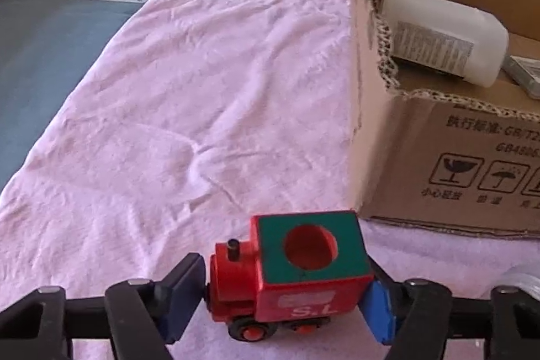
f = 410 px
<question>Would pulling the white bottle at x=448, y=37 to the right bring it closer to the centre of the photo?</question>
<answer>no</answer>
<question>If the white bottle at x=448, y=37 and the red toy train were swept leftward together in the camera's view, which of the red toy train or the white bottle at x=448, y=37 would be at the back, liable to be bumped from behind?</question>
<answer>the white bottle</answer>
